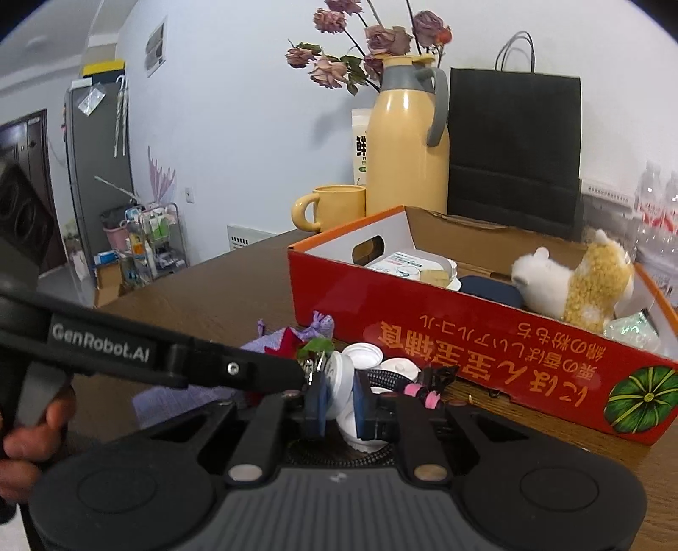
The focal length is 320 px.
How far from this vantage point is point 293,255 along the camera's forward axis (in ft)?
0.814

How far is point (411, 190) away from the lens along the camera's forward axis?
0.451 m

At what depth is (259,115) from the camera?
3.034ft

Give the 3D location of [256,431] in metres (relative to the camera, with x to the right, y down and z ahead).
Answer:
(-0.020, 0.031, 0.071)

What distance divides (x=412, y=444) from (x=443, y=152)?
1.554ft

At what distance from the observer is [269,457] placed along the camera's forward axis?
0.061 m

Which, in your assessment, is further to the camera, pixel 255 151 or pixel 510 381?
pixel 255 151

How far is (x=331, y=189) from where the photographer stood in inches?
22.55

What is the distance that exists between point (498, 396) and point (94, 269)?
2845mm

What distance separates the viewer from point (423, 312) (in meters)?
0.198

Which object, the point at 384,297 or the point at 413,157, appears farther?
the point at 413,157

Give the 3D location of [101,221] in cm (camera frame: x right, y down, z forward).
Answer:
(-193.4, -68.8, 194.9)

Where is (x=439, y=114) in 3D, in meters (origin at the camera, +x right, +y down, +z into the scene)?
(0.138, -0.266, 0.365)

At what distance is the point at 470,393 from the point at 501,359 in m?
0.036

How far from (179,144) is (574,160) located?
1.680 metres

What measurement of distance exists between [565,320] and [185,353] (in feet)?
1.017

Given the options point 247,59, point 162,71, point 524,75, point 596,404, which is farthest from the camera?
point 162,71

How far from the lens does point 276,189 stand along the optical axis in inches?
39.91

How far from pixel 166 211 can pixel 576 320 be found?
1.822m

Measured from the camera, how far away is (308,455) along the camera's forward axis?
0.160 m

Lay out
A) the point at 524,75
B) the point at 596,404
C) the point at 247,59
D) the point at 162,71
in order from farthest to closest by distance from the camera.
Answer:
the point at 162,71 → the point at 247,59 → the point at 524,75 → the point at 596,404

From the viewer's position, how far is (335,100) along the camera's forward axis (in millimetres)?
732

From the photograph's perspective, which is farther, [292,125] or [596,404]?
[292,125]
